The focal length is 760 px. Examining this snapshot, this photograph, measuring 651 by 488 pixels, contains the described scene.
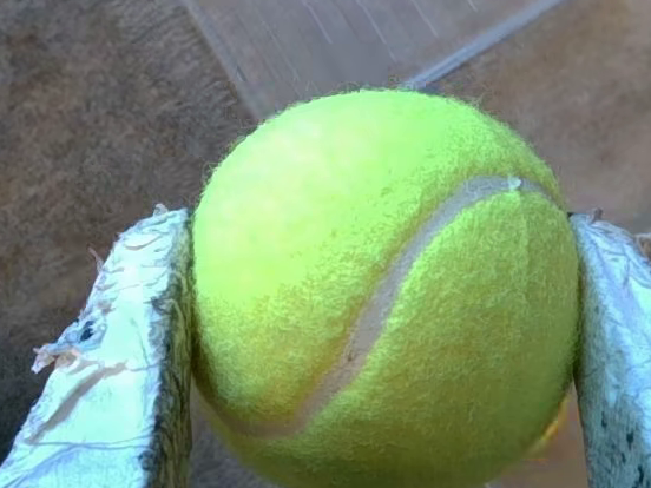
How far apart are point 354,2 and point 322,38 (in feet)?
0.111

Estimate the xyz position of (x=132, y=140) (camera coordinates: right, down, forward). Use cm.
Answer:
(-14.2, -7.5, 55.5)

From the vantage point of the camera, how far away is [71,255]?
0.557m

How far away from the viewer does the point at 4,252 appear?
558 millimetres

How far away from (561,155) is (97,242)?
0.345 meters

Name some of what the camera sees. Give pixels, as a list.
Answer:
- fuzzy yellow-green tennis ball (382,297)

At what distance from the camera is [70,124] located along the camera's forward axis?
556 millimetres

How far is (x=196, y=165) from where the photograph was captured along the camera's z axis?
1.818 feet

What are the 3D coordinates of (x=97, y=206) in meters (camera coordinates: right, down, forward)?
(-0.170, -0.026, 0.556)

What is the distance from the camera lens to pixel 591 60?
1.802 ft

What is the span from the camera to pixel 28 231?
557 millimetres

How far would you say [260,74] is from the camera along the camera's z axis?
55.1cm

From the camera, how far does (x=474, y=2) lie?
549 millimetres

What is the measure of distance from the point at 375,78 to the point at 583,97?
5.91 inches

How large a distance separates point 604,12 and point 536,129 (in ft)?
0.315
